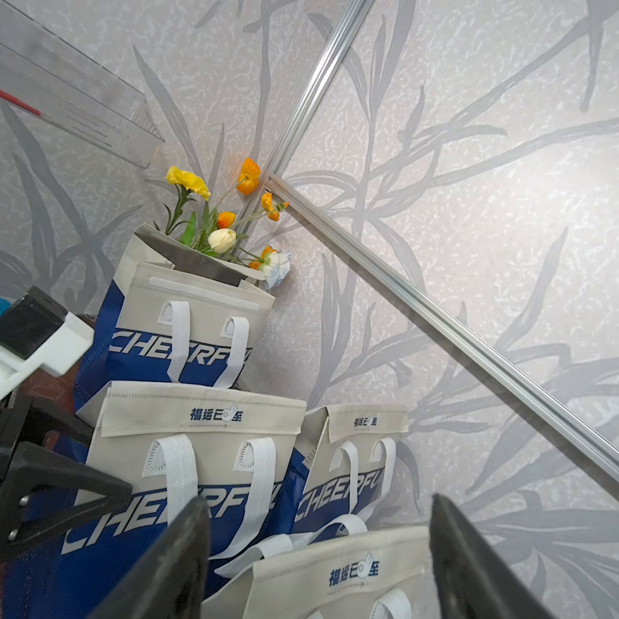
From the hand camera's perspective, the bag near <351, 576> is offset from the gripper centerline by one hundred eighty-three millimetres down.
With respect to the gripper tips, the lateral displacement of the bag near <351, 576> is twenty-three millimetres to the right.
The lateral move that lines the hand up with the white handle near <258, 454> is fifty-eight millimetres to the left.
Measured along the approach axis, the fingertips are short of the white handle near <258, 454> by one hundred seventy-eight millimetres.
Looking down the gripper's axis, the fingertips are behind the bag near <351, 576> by eighty-two millimetres.
